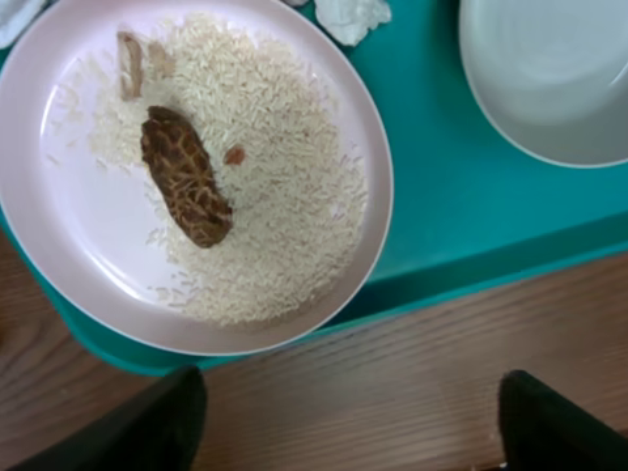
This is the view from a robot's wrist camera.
true distance the surface at column 21, row 357 to the surface at column 62, row 187	0.124 meters
camera depth of the surface at column 559, row 257	0.217 meters
the surface at column 406, row 225 z distance from camera	0.229 meters
depth to the surface at column 602, row 289	0.241 meters
the surface at column 21, row 357 depth value	0.278 meters
the surface at column 406, row 225 ↔ the surface at column 327, row 157 distance	0.058 meters
the surface at column 62, row 187 z-depth	0.226 meters
d(the surface at column 602, row 289, the surface at column 331, row 272)	0.166 meters
